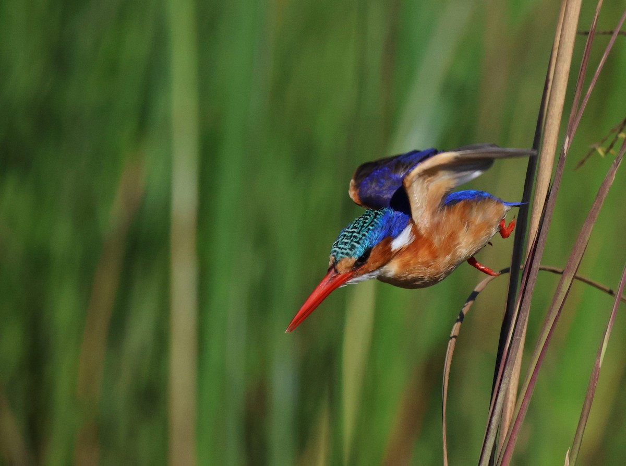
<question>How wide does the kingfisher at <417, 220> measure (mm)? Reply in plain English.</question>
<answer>From the image, the width of the kingfisher at <417, 220> is estimated at 53 millimeters.</answer>
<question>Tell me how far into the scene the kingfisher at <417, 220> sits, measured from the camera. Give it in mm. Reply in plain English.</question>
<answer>From where the picture was taken, the kingfisher at <417, 220> is about 366 millimeters away.</answer>
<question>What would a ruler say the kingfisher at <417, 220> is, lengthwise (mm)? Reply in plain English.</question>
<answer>The longest side of the kingfisher at <417, 220> is approximately 120 millimeters.</answer>
